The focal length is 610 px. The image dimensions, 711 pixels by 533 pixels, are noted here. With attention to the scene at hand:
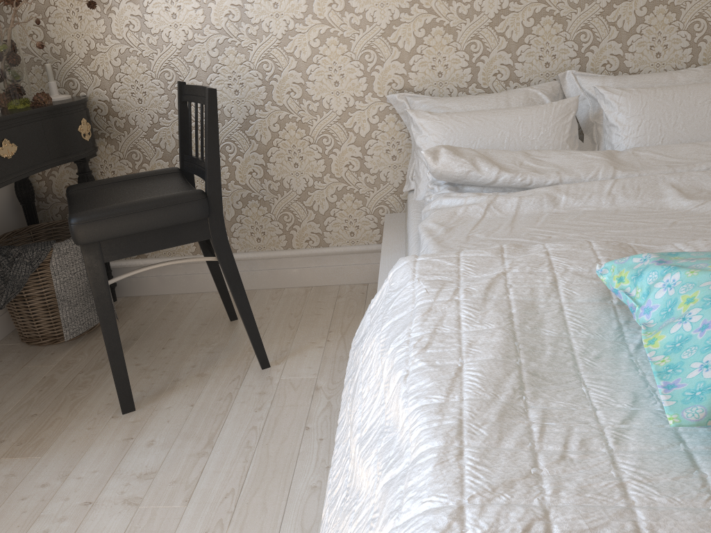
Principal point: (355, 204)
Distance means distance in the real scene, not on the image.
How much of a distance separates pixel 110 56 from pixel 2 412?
125cm

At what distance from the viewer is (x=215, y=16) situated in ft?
7.14

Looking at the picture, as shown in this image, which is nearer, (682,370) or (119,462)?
(682,370)

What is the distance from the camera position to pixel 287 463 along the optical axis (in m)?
1.46

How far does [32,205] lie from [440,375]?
209 cm

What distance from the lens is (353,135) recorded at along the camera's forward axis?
2.26 m

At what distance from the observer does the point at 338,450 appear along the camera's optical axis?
109 centimetres

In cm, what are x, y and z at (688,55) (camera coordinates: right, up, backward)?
(114, 51, -209)

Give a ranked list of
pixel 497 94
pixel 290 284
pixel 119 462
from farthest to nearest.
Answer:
pixel 290 284 → pixel 497 94 → pixel 119 462

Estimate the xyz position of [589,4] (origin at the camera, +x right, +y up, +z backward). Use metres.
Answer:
(0.79, 0.68, -2.07)

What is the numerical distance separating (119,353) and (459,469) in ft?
4.12

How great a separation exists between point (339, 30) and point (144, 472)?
1.50 m

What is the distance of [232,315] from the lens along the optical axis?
2204 millimetres

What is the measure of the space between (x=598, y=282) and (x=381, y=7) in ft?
4.64

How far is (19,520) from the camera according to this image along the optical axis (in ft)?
4.46

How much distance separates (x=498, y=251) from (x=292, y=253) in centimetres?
136

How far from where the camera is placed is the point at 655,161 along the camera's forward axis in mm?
1709

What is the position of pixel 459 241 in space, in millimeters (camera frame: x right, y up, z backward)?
(241, -84, -1415)

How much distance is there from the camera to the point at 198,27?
219 centimetres

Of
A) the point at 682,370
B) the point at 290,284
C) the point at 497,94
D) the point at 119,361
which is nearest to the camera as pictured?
the point at 682,370

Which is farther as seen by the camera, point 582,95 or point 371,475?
point 582,95

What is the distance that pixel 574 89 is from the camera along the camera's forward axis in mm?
2088

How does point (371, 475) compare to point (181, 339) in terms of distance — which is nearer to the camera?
point (371, 475)
